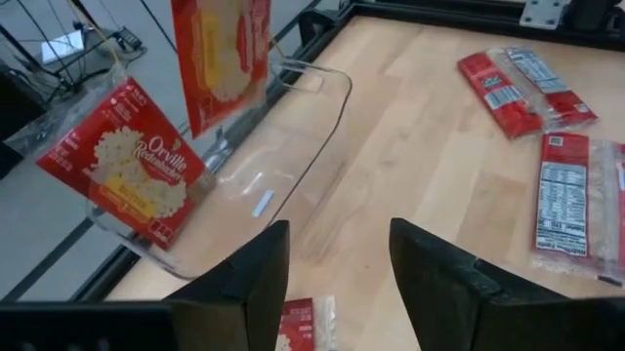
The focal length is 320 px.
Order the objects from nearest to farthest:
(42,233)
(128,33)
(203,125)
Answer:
(203,125) → (42,233) → (128,33)

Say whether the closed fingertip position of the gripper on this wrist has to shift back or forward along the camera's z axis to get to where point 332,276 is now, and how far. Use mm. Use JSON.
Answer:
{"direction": "forward", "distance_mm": 206}

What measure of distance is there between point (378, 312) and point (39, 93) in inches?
103.28

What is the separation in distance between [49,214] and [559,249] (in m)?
2.02

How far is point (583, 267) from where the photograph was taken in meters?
0.28

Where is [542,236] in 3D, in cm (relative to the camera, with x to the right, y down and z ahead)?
(21.8, 5.5, 30.0)

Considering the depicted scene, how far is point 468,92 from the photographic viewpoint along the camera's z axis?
1.441ft

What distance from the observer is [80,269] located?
1349mm

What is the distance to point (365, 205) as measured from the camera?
1.175 ft

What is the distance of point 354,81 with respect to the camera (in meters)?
0.49

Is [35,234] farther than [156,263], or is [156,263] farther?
[35,234]

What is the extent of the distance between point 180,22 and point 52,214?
6.031ft

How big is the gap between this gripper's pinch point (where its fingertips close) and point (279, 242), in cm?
3.3

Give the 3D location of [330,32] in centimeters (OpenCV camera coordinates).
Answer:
(2.7, -25.7, 55.3)

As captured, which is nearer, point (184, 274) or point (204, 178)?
point (184, 274)

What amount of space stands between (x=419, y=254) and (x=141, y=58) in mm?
2781

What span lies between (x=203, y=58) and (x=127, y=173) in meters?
0.13

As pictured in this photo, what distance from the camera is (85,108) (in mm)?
259

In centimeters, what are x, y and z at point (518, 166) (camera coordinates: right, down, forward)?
(23.2, -1.4, 35.8)

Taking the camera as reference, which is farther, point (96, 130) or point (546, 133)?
point (546, 133)

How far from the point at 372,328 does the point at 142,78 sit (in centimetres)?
242.4

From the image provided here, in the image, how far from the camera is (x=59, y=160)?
0.24 meters

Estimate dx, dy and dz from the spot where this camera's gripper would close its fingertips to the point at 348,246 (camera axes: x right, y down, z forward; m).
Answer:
(0.025, 0.052, 0.222)

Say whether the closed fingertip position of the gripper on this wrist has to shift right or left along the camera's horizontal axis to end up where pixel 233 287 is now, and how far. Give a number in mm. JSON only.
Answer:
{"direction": "left", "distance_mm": 26}

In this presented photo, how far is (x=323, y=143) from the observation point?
1.386 feet

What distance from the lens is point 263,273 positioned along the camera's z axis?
0.222 ft

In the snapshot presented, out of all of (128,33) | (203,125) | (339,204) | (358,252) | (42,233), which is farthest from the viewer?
(128,33)
